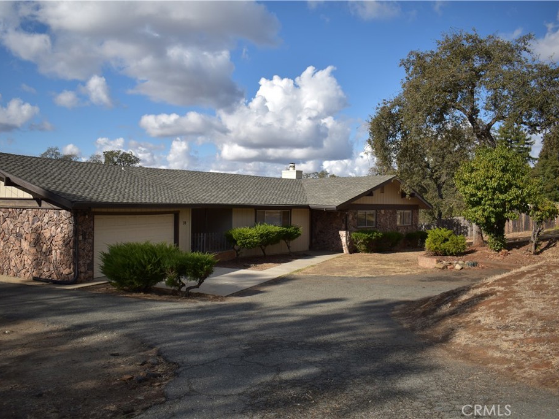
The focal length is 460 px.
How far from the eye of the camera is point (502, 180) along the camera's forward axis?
19333mm

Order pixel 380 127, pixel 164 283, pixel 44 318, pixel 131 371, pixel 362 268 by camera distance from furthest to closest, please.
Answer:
pixel 380 127 > pixel 362 268 > pixel 164 283 > pixel 44 318 > pixel 131 371

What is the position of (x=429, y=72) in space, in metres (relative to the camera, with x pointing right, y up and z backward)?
(8.28, 7.61, -25.45)

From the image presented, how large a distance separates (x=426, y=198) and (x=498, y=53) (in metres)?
19.4

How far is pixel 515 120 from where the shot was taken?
23.7 metres

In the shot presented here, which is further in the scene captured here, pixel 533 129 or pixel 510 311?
pixel 533 129

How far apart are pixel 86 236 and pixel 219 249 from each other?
7.06 meters

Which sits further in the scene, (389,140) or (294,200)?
(389,140)

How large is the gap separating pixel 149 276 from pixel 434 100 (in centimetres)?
1883

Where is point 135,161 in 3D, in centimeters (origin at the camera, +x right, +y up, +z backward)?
(-1925, 646, -6029)

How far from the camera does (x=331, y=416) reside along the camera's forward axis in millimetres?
4703

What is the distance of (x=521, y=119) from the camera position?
78.5 feet

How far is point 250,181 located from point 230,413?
71.9 feet

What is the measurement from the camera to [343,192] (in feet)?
83.0

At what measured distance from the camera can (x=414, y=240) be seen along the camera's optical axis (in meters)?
27.8

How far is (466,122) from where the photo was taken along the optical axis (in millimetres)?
26197

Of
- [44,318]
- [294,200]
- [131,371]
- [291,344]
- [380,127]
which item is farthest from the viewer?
[380,127]

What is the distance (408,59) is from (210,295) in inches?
845

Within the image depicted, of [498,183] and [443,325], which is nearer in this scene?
[443,325]

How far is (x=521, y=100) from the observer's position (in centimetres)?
2305

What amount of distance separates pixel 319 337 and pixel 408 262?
1322 cm

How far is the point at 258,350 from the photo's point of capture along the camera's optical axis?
7.22 m

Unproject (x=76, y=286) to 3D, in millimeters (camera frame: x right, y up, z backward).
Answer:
(-5903, -2230, -13082)
